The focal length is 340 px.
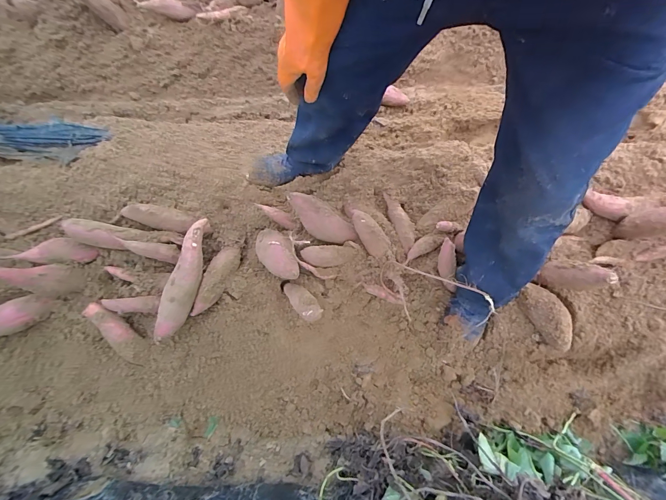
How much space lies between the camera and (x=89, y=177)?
91.6cm

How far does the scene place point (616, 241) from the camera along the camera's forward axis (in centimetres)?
85.7

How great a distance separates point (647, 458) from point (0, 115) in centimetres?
196.6

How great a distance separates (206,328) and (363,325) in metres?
0.381

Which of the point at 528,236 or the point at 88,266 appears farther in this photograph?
the point at 88,266

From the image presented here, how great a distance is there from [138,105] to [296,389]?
109.4 centimetres

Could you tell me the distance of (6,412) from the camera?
0.775m

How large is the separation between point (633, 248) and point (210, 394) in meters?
1.090

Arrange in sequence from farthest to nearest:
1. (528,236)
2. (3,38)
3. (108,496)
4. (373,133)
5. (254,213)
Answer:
(3,38) → (373,133) → (254,213) → (108,496) → (528,236)

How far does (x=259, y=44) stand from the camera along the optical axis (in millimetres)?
1264

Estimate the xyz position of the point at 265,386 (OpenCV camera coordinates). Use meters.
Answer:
(-0.158, 0.323, 0.807)

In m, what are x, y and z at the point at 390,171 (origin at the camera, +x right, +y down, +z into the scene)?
(0.156, -0.210, 0.921)

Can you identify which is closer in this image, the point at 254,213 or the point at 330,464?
the point at 330,464

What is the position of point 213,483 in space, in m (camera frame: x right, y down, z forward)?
(-0.246, 0.484, 0.708)

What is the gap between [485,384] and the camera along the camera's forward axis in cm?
79.8

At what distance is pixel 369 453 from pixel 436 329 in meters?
0.316

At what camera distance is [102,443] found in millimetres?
779

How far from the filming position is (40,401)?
790 millimetres

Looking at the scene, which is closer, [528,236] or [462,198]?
[528,236]

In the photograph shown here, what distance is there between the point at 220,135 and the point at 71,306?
64.1cm

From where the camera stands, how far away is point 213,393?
0.824 metres

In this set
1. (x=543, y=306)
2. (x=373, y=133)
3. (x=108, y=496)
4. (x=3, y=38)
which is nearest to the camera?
(x=108, y=496)

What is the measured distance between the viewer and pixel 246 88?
4.177 ft
